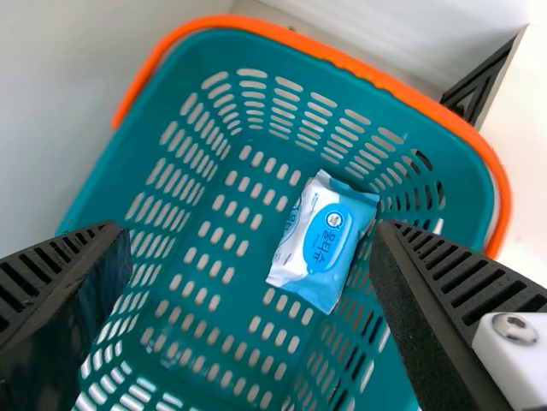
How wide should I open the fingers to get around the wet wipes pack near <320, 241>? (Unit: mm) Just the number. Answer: 84
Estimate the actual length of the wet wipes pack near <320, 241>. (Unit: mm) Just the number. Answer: 140
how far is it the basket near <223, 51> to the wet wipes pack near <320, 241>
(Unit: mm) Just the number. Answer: 213
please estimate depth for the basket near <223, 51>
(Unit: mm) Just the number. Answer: 259
